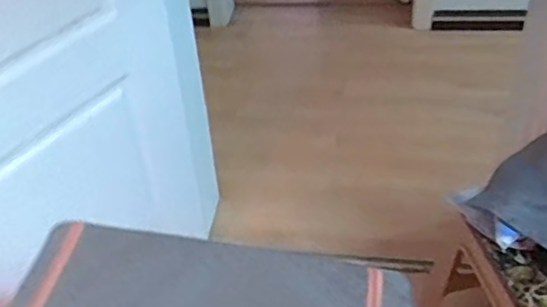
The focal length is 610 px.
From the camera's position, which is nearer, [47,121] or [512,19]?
[47,121]

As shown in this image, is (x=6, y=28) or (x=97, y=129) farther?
(x=97, y=129)

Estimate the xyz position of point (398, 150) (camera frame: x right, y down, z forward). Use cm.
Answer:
(43.1, -1.1, 215.3)

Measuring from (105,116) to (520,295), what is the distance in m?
0.84

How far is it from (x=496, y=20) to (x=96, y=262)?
2.16 m

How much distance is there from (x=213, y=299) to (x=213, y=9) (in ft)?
7.31

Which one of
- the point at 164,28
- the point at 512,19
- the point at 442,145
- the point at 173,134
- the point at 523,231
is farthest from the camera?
the point at 512,19

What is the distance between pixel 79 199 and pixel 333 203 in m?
0.98

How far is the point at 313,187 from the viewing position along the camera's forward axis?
6.794 feet

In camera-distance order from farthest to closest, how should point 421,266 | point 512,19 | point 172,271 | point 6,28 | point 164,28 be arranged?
point 512,19
point 421,266
point 164,28
point 6,28
point 172,271

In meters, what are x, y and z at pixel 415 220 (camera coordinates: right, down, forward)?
(0.419, 0.197, 1.859)

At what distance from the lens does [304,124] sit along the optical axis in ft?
7.42

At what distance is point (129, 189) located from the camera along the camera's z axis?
1.32 meters

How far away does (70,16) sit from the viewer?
1094 millimetres

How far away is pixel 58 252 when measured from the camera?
32.90 inches

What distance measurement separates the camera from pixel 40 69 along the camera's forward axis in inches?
42.83

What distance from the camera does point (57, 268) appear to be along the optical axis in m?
0.81

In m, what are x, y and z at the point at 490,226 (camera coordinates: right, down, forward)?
(0.400, 0.134, 1.162)

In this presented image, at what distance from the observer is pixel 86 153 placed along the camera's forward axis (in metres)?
1.22

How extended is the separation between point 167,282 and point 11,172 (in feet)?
1.54

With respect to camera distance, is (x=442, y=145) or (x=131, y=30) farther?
(x=442, y=145)

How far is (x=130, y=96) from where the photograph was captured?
125.5cm

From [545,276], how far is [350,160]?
1062 millimetres
